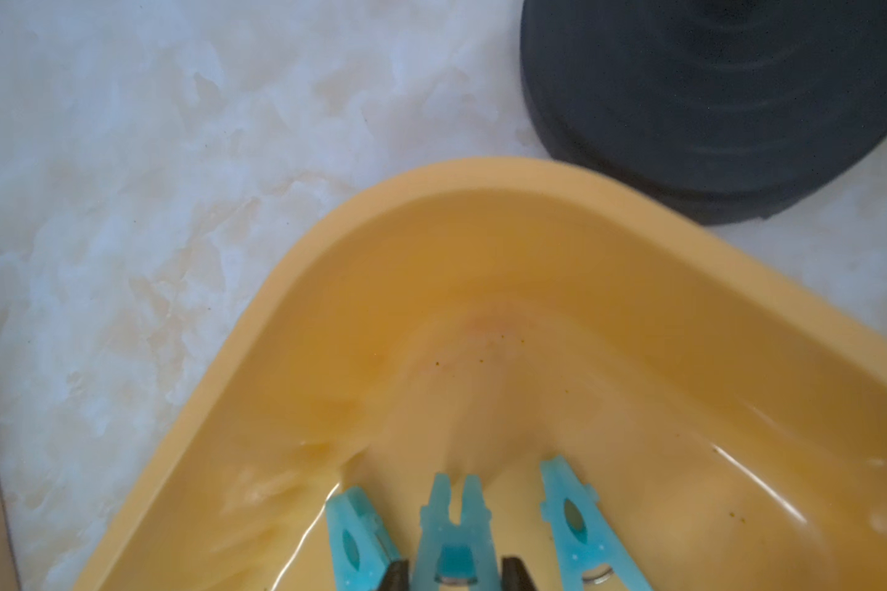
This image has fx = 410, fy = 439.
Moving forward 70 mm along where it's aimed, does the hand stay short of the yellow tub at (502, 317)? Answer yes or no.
No
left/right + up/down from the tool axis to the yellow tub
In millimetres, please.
14 mm to the right / 41 mm up
